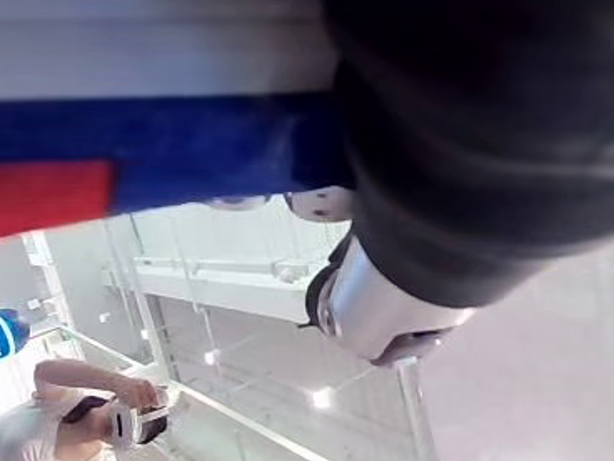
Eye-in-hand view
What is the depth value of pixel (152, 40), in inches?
Maybe 2.5 in.
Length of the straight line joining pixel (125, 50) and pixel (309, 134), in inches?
approx 1.1 in
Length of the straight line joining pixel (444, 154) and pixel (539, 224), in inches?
Somewhere around 0.8 in.
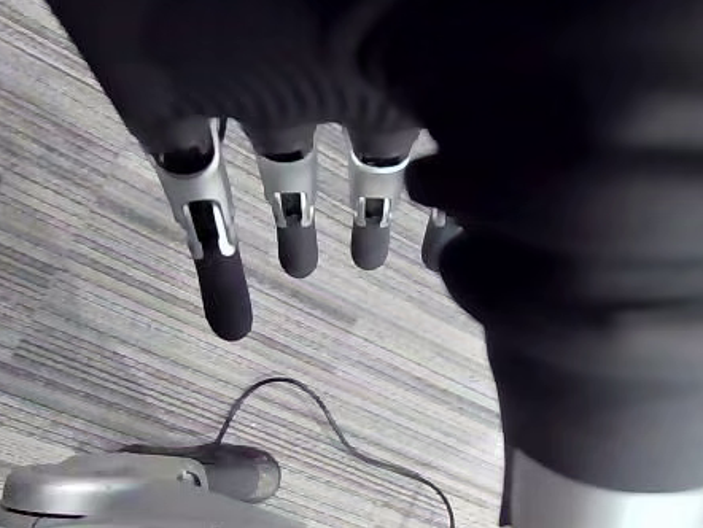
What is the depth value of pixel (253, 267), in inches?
Maybe 23.5 in.
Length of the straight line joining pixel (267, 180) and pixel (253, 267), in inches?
approx 17.8 in
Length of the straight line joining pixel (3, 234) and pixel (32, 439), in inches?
Somewhere around 8.7 in.
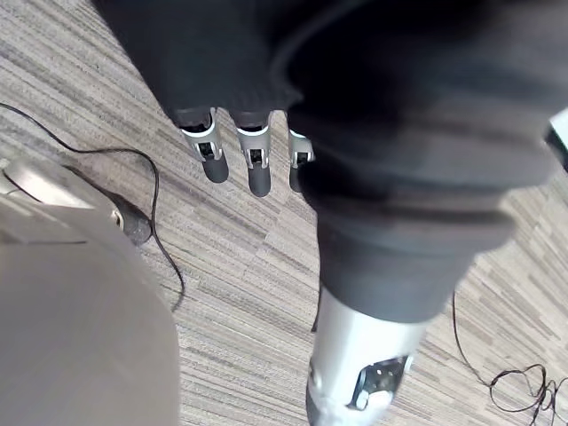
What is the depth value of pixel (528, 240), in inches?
Maybe 38.4 in.
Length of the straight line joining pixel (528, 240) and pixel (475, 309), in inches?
approx 13.5 in
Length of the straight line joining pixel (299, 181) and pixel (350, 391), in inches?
Somewhere around 2.5 in.
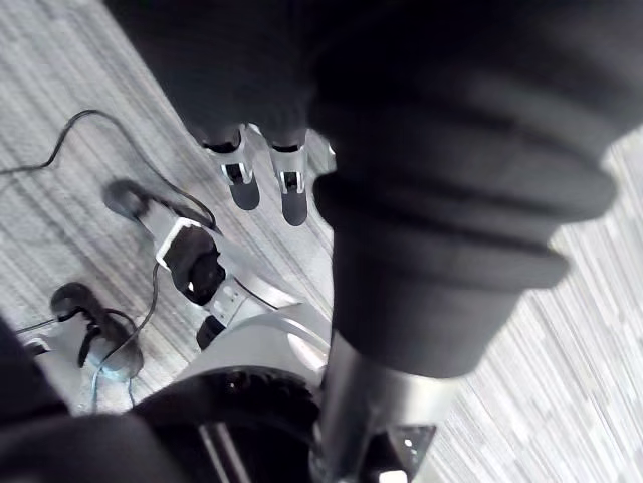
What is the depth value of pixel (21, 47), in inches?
Maybe 19.8 in.
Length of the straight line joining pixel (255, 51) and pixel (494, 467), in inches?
approx 46.4 in
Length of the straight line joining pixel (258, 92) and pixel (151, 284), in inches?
Somewhere around 24.7 in.
